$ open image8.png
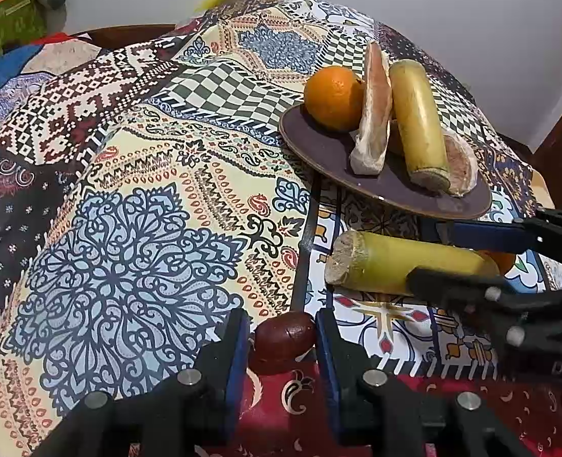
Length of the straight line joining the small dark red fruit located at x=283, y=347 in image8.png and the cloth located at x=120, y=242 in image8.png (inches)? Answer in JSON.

{"answer_in": 3.8}

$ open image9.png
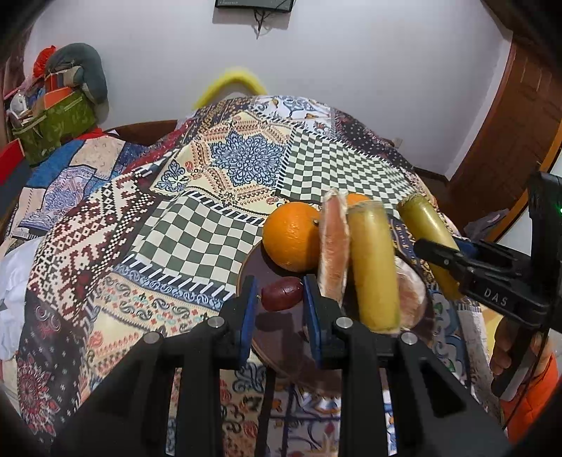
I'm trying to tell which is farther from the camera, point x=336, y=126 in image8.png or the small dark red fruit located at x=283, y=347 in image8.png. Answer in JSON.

{"answer": "point x=336, y=126 in image8.png"}

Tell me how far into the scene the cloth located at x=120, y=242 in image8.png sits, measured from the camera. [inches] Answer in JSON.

{"answer_in": 5.7}

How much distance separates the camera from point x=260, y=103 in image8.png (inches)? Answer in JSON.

{"answer_in": 10.9}

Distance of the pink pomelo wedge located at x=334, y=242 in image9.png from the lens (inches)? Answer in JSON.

{"answer_in": 5.9}

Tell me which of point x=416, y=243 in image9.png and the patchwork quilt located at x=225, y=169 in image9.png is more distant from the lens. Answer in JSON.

{"answer": "patchwork quilt located at x=225, y=169 in image9.png"}

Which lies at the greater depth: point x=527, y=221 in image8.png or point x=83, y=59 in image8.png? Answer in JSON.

{"answer": "point x=83, y=59 in image8.png"}

